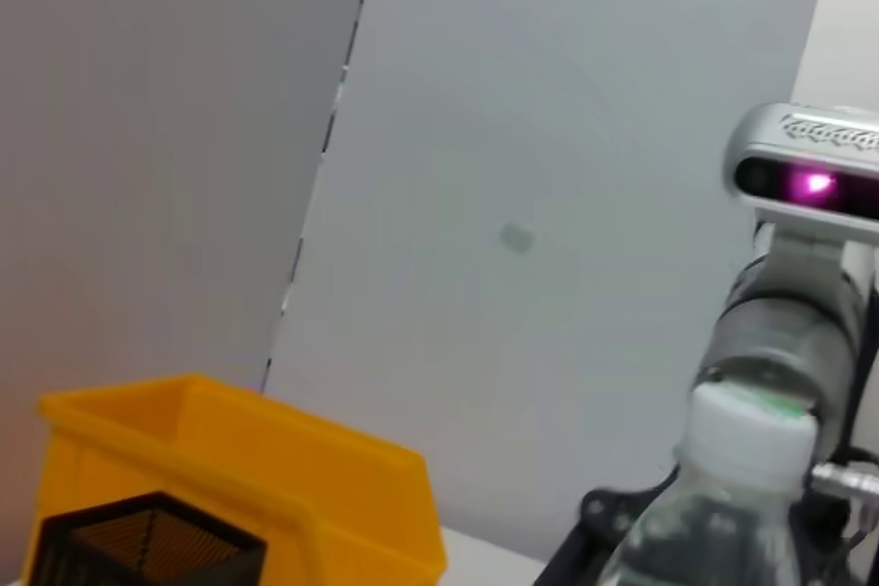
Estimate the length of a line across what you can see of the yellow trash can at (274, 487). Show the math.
Actual size ≈ 22.6 cm
Edges: (49, 452), (434, 512)
Size in the image = √((434 - 49)² + (512 - 452)²) = 390 px
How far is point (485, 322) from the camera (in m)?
0.840
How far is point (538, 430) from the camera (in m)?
0.835
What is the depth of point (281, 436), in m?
0.616
